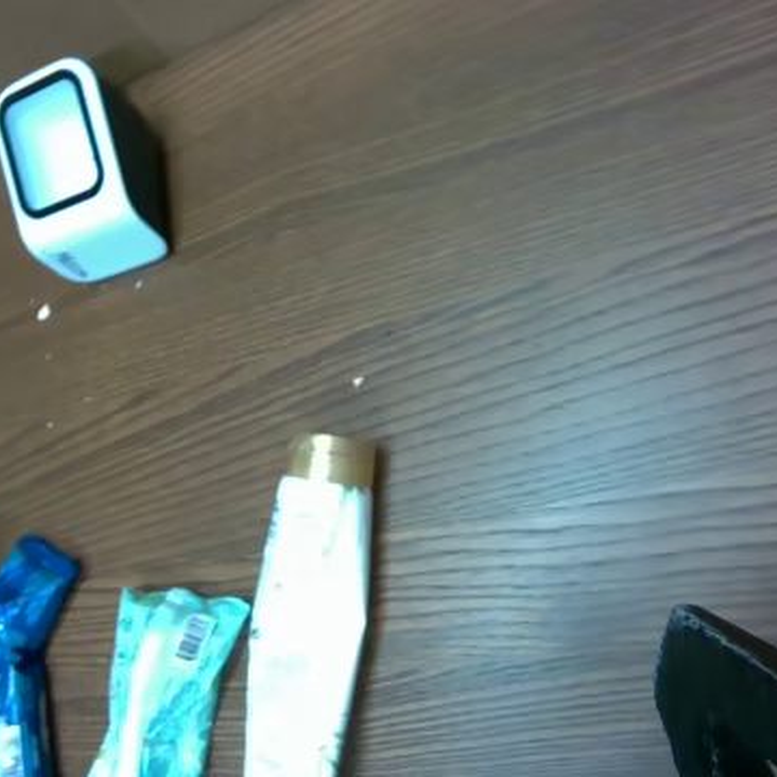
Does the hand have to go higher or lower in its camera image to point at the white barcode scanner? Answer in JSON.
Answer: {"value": "up"}
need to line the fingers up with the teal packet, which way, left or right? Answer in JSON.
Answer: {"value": "left"}
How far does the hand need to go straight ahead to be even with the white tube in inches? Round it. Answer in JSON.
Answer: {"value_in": 9}
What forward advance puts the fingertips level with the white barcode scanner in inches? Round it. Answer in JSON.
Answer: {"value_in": 16}
